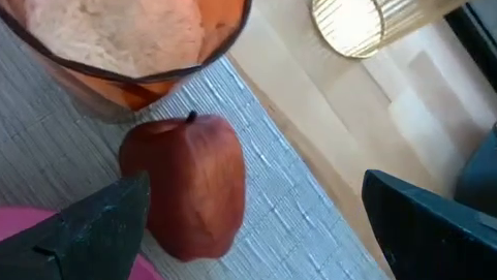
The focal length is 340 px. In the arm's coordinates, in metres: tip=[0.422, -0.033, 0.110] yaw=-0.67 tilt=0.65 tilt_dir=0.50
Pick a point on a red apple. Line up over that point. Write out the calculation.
Red apple: at (185, 149)
Where the gripper would land: (221, 196)
Gap right in the image ≈ -0.019 m
Gap up in the image ≈ 0.021 m
Image right, in the arm's axes = (cos(yaw), sin(yaw)) = (cos(-0.67), sin(-0.67)) = (0.784, -0.621)
Image up, in the arm's axes = (-sin(yaw), cos(yaw)) = (0.621, 0.784)
Move = gap right * image right + gap up * image up = -0.019 * (0.784, -0.621) + 0.021 * (0.621, 0.784) = (-0.002, 0.028) m
Target = tip + move = (0.422, -0.033) + (-0.002, 0.028) = (0.420, -0.005) m
Distance to move = sqrt((-0.002)^2 + 0.028^2) = 0.028 m
Lined up before moving (within 0.02 m)? 0.028 >= 0.02, so no
